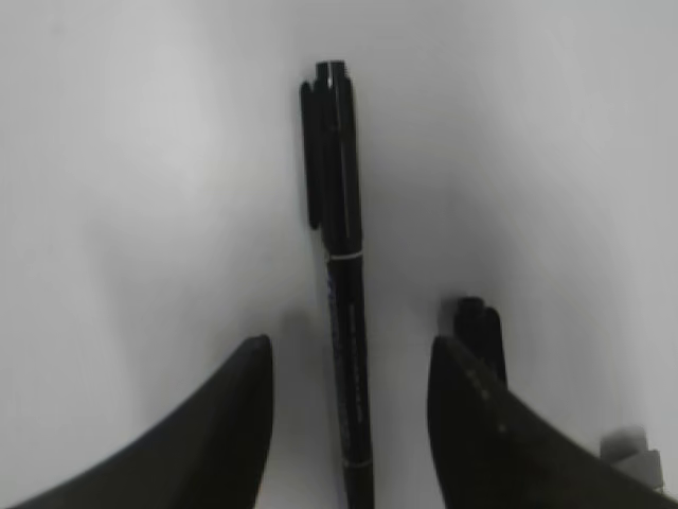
(1) i need the depth for the spot at (x=393, y=259)
Solution: 14.7 cm
(2) Tell me the distance between the camera and the spot at (x=619, y=25).
Solution: 13.8 cm
(3) In this photo, does the spot at (x=512, y=162) lie less than 33 cm from the point the shot was taken from? Write 1 for yes and 0 for no.
Solution: 1
(4) What depth would a depth sensor at the camera report for the spot at (x=286, y=408)?
Solution: 15.5 cm
(5) Estimate how far the spot at (x=286, y=408) lies from the spot at (x=497, y=224) in the physical scene.
Solution: 8.2 cm
